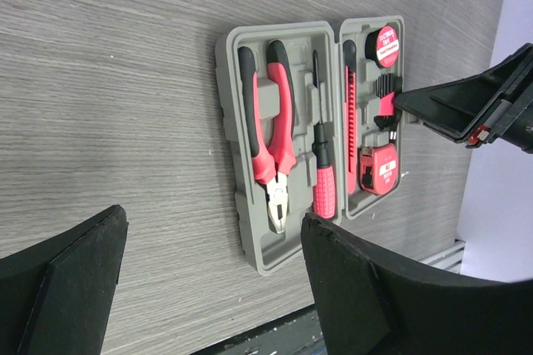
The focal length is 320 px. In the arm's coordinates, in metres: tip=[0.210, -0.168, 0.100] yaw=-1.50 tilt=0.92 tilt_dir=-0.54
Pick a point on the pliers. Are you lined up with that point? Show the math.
Pliers: pixel (273, 157)
Where the gripper would land if it went straight down: (136, 187)
Offset right in the image ≈ 0.115 m
Offset up in the image ≈ 0.017 m
Image right, in the arm's axes = (cos(yaw), sin(yaw)) = (cos(-1.50), sin(-1.50)) = (0.071, -0.997)
Image up, in the arm's axes = (-sin(yaw), cos(yaw)) = (0.997, 0.071)
Move = offset right × image right + offset up × image up = 0.115 × (0.071, -0.997) + 0.017 × (0.997, 0.071) = (0.025, -0.113) m
New position = tip + move = (0.210, -0.168) + (0.025, -0.113) = (0.235, -0.281) m
Length of the move = √(0.025² + (-0.113)²) = 0.116 m
Lined up (within 0.02 m)? 0.116 ≥ 0.02, so no
